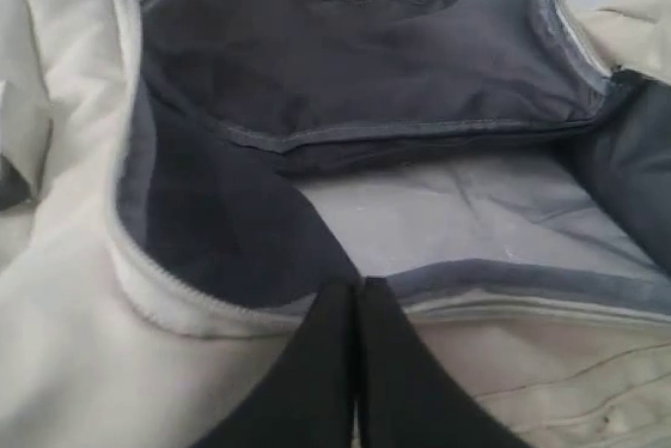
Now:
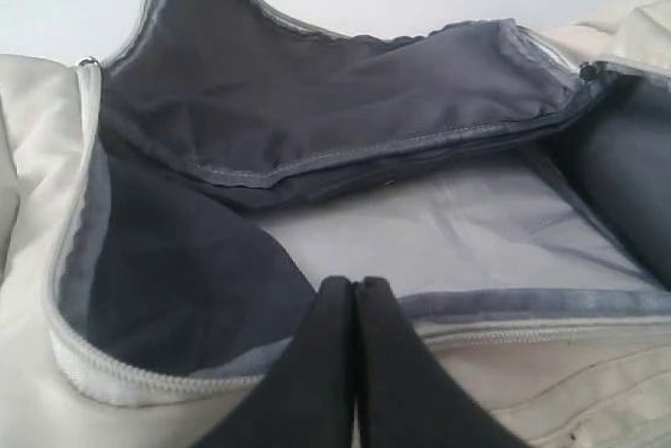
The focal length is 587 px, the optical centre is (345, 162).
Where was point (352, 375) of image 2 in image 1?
on the gripper
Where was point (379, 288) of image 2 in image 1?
on the gripper
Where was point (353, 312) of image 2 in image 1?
on the gripper
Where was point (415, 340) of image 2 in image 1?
on the gripper
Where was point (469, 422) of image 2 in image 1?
on the gripper
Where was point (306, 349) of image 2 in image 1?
on the gripper
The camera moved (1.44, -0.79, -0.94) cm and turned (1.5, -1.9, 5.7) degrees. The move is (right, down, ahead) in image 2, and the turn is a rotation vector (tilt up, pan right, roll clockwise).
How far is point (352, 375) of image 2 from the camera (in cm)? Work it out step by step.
Same point in image 1: it moves with the camera, so can't triangulate
Estimated depth ≈ 9.2 cm
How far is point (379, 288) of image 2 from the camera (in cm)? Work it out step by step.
Same point in image 1: it moves with the camera, so can't triangulate
Estimated depth ≈ 10.9 cm
